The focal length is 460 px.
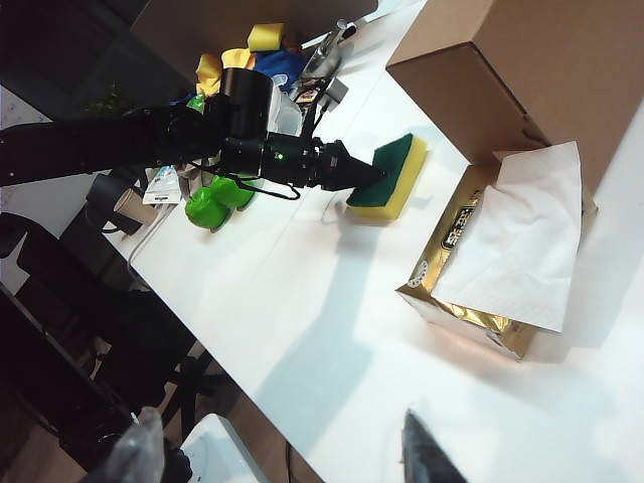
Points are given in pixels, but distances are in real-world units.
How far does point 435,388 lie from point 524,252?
135 mm

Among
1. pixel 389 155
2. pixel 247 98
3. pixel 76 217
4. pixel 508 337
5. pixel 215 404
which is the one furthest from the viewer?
pixel 76 217

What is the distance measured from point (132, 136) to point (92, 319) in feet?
4.853

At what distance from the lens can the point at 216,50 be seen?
4.466 ft

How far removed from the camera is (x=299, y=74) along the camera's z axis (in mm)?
1013

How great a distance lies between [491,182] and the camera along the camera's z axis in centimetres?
36.2

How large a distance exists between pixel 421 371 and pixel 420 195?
21.1cm

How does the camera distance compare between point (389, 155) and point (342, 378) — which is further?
point (389, 155)

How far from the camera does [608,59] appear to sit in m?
0.343

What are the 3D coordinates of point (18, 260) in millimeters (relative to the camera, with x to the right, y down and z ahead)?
(-1010, 65, 1501)

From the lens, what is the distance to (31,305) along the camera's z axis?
3.140 meters

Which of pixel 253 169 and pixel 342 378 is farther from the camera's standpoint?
pixel 253 169

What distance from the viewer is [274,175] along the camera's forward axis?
1.736 ft

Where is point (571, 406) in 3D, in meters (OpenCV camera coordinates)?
(0.155, 0.106, 0.294)

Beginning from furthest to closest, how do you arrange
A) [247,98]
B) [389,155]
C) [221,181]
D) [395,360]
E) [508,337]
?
[221,181] > [389,155] > [247,98] > [395,360] > [508,337]

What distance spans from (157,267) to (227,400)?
1.128 m

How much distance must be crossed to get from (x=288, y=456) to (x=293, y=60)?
49.43 inches

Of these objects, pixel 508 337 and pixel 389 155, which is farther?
pixel 389 155

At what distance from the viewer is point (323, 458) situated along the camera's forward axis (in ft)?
1.354

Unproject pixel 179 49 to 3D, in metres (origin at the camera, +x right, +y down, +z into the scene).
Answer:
(-0.478, -0.615, 1.485)

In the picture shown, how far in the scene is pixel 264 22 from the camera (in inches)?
43.66

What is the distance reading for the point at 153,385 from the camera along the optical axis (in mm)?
1763

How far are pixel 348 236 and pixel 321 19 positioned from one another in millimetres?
625
